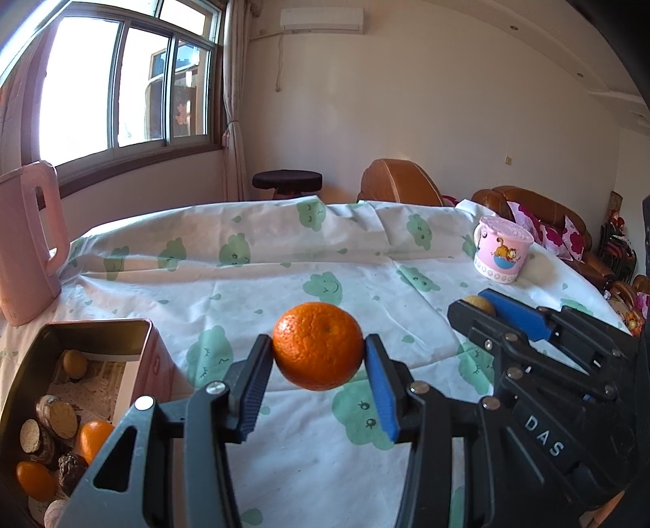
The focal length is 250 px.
In a mirrored copy of this image, which would be further right, the pink cartoon cup or the small orange fruit at pixel 317,338?
A: the pink cartoon cup
B: the small orange fruit
Answer:
B
When adding a border on one side to centre the pink cartoon cup, which side gets the border, left or right?
A: left
B: right
Answer:
B
With one ping from a sonar on the camera, would it pick up the echo off the small orange fruit at pixel 317,338 after the one off the pink cartoon cup?
A: yes
B: no
Answer:
B
If y coordinates were measured upward from the bottom edge of the photo, which of the small orange fruit at pixel 317,338 or the pink cartoon cup would have the larger y?
A: the pink cartoon cup
B: the small orange fruit
Answer:
A
